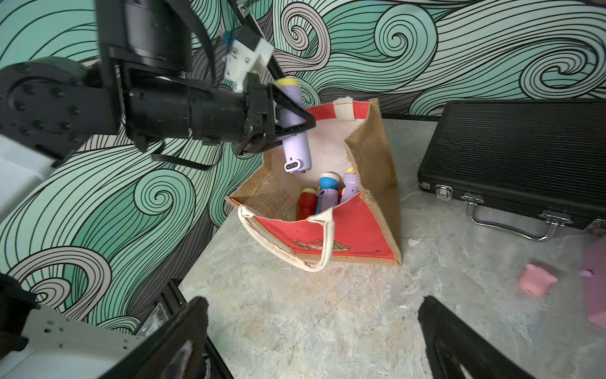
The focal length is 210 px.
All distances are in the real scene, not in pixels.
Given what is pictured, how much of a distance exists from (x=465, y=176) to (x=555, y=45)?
0.250m

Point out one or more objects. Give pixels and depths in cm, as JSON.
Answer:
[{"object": "open tote bag", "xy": [360, 226], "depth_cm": 31.1}, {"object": "red flashlight", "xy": [306, 202], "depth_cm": 52.9}, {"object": "tabletop", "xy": [295, 311], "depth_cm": 45.1}, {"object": "blue flashlight", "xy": [329, 185], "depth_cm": 50.8}]

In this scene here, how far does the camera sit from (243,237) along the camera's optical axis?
63.0cm

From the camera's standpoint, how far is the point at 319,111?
0.401 metres

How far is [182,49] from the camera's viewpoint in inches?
8.21

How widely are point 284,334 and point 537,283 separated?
429mm

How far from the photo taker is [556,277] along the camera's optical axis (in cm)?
31.6

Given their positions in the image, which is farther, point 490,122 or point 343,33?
point 343,33

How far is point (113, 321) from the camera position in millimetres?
584

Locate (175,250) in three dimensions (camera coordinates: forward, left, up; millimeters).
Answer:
(669, 418, -187)

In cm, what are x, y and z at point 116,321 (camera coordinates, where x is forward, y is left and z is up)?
(59.0, 53.2, -34.6)

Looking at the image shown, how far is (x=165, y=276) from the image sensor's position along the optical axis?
0.661 meters

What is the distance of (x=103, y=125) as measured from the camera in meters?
0.188

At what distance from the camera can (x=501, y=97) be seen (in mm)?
463

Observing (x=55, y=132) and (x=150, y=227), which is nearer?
(x=55, y=132)

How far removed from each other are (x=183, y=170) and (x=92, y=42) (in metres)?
0.313

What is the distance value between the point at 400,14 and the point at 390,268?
50.1cm

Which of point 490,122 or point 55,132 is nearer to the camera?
point 55,132
